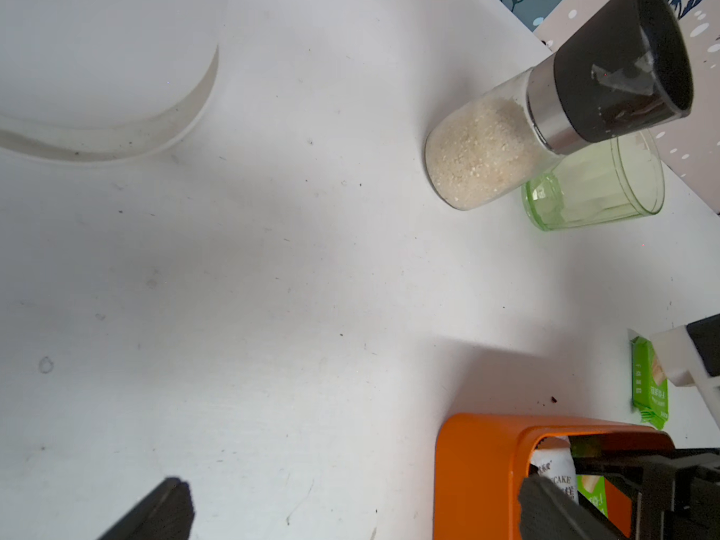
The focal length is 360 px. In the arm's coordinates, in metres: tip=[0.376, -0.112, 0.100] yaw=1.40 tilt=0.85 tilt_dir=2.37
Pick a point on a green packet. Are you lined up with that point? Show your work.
Green packet: pixel (648, 376)
Going straight down, the gripper lands at: (257, 438)
Offset right in the image ~ 0.385 m
Offset up in the image ~ 0.021 m
Image right, in the arm's axes = (cos(yaw), sin(yaw)) = (cos(1.40), sin(1.40)) = (0.170, 0.985)
Image up, in the arm's axes = (-sin(yaw), cos(yaw)) = (-0.985, 0.170)
Move = offset right * image right + offset up * image up = 0.385 * (0.170, 0.985) + 0.021 * (-0.985, 0.170) = (0.045, 0.383) m
New position = tip + move = (0.376, -0.112) + (0.045, 0.383) = (0.421, 0.271) m
Distance to move = sqrt(0.045**2 + 0.383**2) = 0.386 m
Lined up (within 0.02 m)? 0.386 >= 0.02, so no
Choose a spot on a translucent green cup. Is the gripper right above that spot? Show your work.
Translucent green cup: pixel (606, 182)
Going straight down, the gripper lands at: (257, 438)
Offset right in the image ~ 0.214 m
Offset up in the image ~ 0.148 m
Image right, in the arm's axes = (cos(yaw), sin(yaw)) = (cos(1.40), sin(1.40)) = (0.170, 0.985)
Image up, in the arm's axes = (-sin(yaw), cos(yaw)) = (-0.985, 0.170)
Move = offset right * image right + offset up * image up = 0.214 * (0.170, 0.985) + 0.148 * (-0.985, 0.170) = (-0.109, 0.236) m
New position = tip + move = (0.376, -0.112) + (-0.109, 0.236) = (0.267, 0.124) m
Distance to move = sqrt((-0.109)**2 + 0.236**2) = 0.260 m
Lined up (within 0.02 m)? 0.260 >= 0.02, so no
